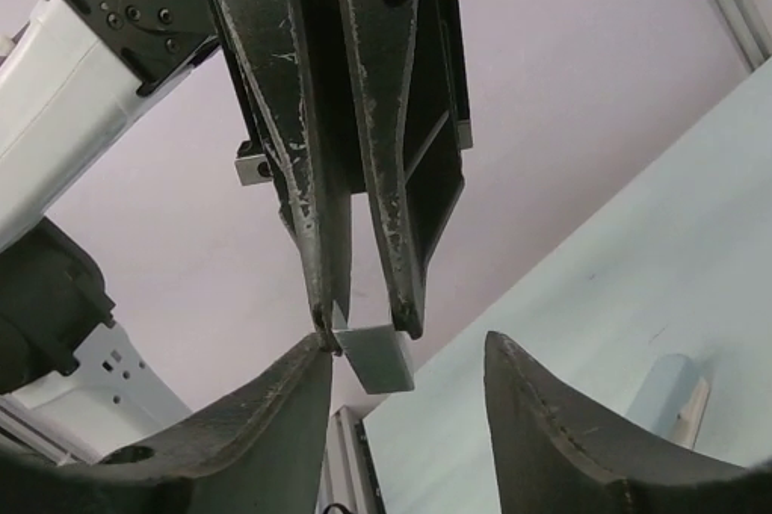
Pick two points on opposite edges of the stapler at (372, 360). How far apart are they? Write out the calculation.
Actual size ≈ 1.4 cm
Endpoints: (349, 363), (408, 356)
Apparent size = √((408 - 349)² + (363 - 356)²) = 59 px
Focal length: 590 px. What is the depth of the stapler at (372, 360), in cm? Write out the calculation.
Depth = focal length · actual size / apparent size = 590 · 1.4 / 59 = 14.0 cm
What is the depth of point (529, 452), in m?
0.096
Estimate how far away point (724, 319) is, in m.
0.491
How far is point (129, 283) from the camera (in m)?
0.706
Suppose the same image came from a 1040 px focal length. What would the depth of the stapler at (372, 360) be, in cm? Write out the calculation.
Depth = focal length · actual size / apparent size = 1040 · 1.4 / 59 = 24.7 cm
